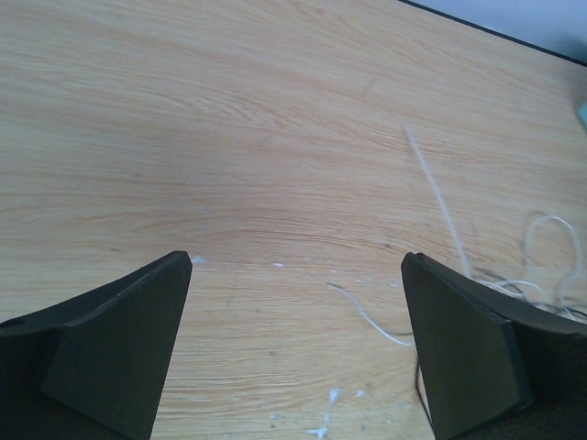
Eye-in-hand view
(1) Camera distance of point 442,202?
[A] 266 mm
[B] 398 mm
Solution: [B] 398 mm
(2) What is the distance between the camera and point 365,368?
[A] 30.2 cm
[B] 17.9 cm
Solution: [A] 30.2 cm
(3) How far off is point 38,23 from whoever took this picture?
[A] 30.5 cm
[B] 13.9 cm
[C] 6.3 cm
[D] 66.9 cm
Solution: [A] 30.5 cm
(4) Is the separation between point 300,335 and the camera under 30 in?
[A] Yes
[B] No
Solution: [A] Yes
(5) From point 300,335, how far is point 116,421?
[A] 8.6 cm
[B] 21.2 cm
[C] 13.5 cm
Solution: [B] 21.2 cm
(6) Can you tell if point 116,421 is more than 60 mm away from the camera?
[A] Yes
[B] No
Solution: [A] Yes
